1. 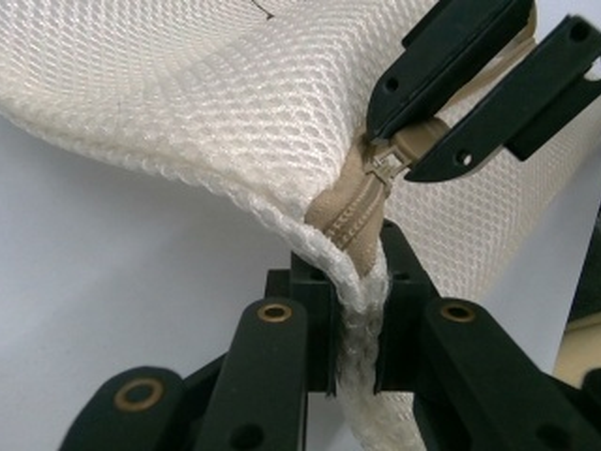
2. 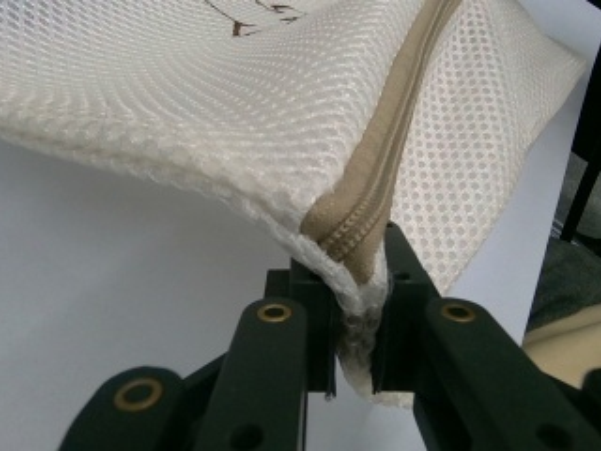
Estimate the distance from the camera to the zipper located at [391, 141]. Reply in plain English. Estimated at 10.5 cm.
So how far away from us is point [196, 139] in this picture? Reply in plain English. Close to 8.2 cm.
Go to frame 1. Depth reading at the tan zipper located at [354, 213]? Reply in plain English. It's 8.2 cm away.
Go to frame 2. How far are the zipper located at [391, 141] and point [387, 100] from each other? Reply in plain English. Around 1.7 cm.
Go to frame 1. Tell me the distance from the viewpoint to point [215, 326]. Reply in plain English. That's 11.6 cm.
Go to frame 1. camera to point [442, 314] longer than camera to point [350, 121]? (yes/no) No.
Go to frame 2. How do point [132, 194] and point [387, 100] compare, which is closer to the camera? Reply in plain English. Point [387, 100] is closest.
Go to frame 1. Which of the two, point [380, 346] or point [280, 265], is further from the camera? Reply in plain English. Point [280, 265] is more distant.
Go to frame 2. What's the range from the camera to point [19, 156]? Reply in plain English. About 13.3 cm from the camera.
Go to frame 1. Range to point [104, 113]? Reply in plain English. Approximately 8.6 cm.
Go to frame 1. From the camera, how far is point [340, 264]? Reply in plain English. 7.5 cm or so.
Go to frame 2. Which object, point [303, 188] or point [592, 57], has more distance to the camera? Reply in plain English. Point [592, 57], it's more distant.
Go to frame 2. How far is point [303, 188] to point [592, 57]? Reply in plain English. Best guess: 38.4 cm.
